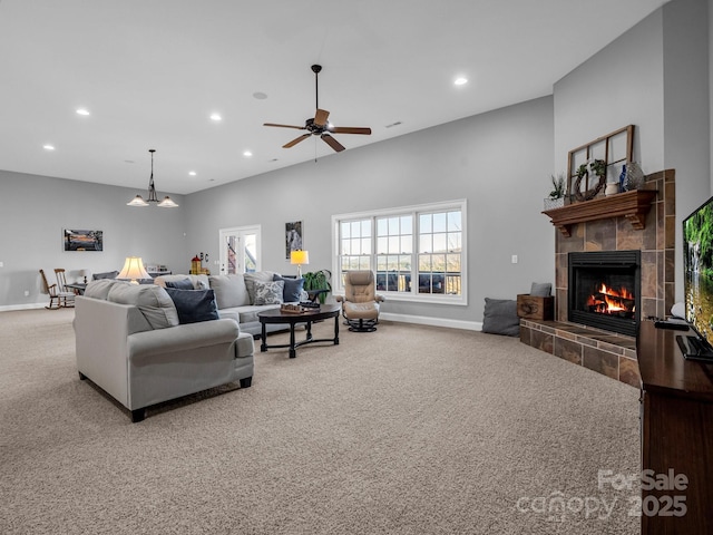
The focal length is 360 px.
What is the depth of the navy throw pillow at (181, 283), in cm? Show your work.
Edges: (165, 283), (193, 283)
Real size ≈ 31.6 cm
Apparent size = 193 − 165 = 28 px
Depth = focal length × real size ÷ apparent size = 360 × 31.6 ÷ 28 = 406.3 cm
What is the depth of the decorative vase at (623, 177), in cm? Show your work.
Edges: (623, 164), (621, 191)
Real size ≈ 26.4 cm
Apparent size = √((623 − 621)² + (191 − 164)²) = 27 px
Depth = focal length × real size ÷ apparent size = 360 × 26.4 ÷ 27 = 352.0 cm
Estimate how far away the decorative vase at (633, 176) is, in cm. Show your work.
Edges: (634, 162), (634, 189)
Real size ≈ 25.8 cm
Apparent size = 189 − 162 = 27 px
Depth = focal length × real size ÷ apparent size = 360 × 25.8 ÷ 27 = 344.0 cm
